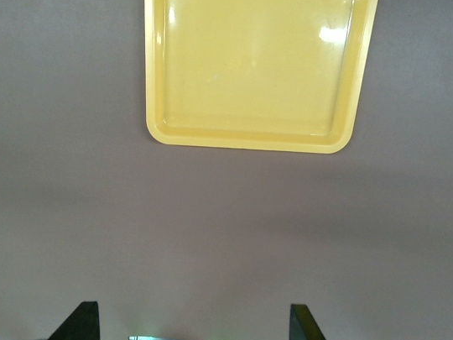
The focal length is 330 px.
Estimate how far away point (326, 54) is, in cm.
51.0
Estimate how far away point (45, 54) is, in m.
0.510
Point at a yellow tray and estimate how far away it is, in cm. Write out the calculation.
Pixel: (252, 69)
Edges: (146, 71), (362, 71)
Span in the image = 362 - 146 = 216 px
True span ≈ 33.2 cm
Depth = focal length × true span / span in the image = 330 × 33.2 / 216 = 50.7 cm
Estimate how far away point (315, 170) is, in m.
0.574
